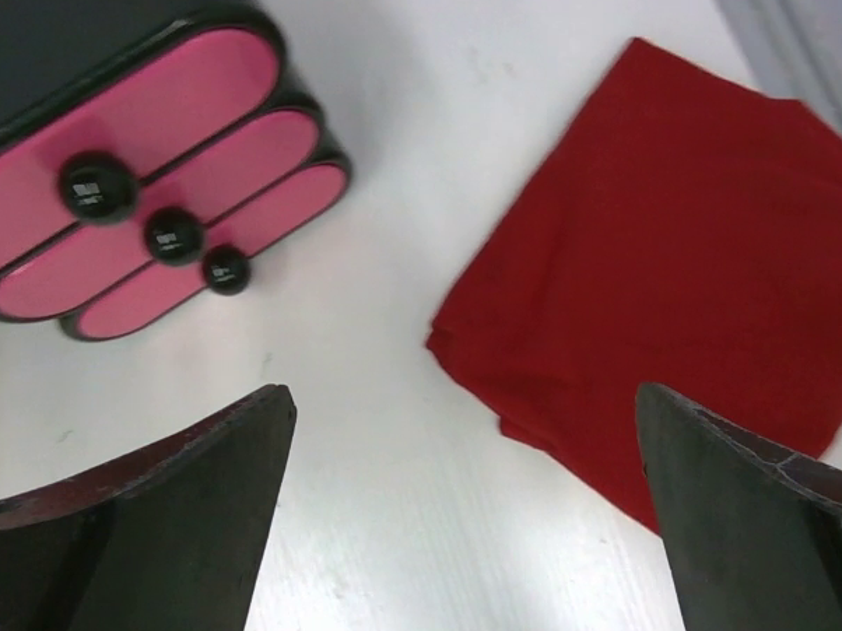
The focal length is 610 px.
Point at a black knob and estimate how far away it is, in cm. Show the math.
Location: (95, 182)
Edge pixels: (98, 153), (98, 224)
Size in pixels = 224 - 153 = 71 px
Actual size ~ 2.8 cm
Depth = focal length * actual size / size in pixels = 610 * 2.8 / 71 = 24.1 cm
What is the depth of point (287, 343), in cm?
38.4
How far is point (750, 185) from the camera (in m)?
0.355
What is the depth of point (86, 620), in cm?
7.0
